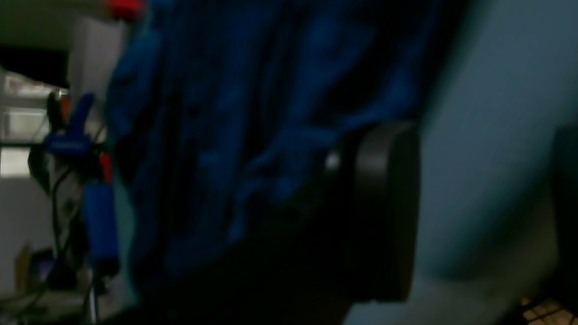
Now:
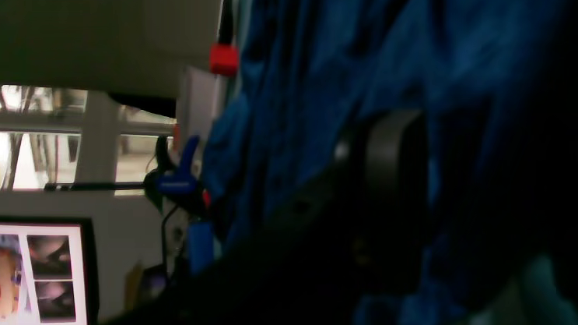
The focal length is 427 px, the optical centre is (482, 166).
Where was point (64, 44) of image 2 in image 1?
out of view
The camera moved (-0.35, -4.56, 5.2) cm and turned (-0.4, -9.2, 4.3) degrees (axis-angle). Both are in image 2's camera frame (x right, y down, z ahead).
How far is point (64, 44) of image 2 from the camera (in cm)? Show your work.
Match in image 1: out of view, so can't triangulate
Depth by eye ≈ 59.7 cm
